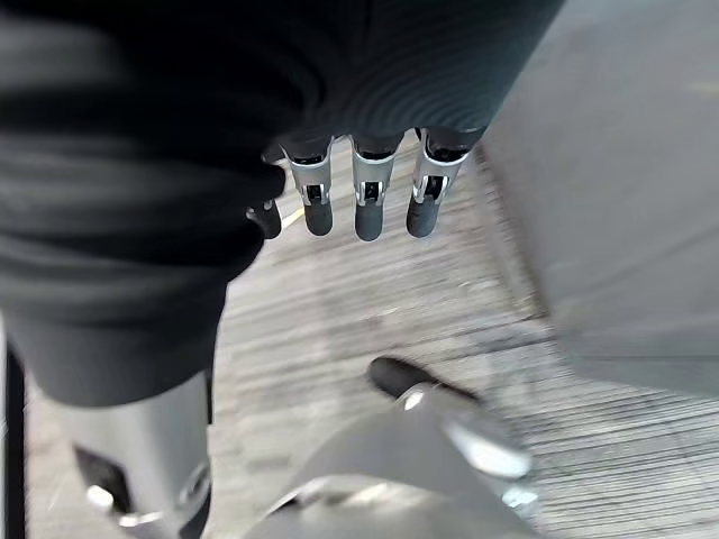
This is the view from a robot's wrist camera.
1. How far away from the viewer does the spot at (449, 84) sit? Reply in plain English.
The distance between the lens and the spot at (449, 84) is 7.2 cm.
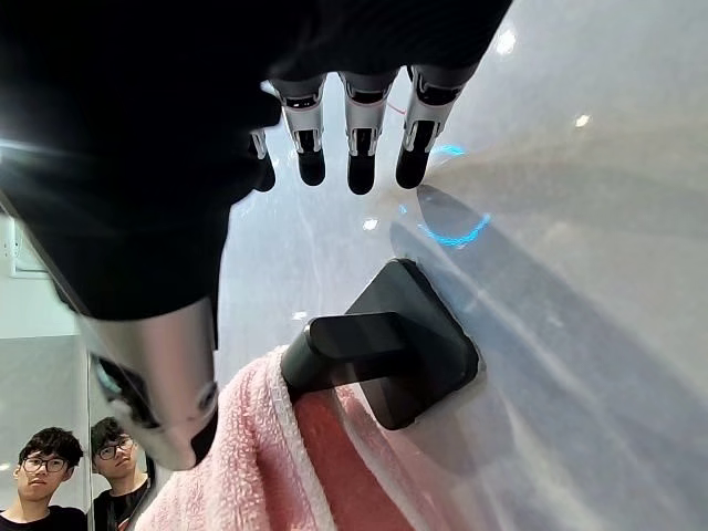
2. How far away from the viewer does the spot at (517, 458) sit? Reply in plain English.
The distance between the lens and the spot at (517, 458) is 13.4 cm.
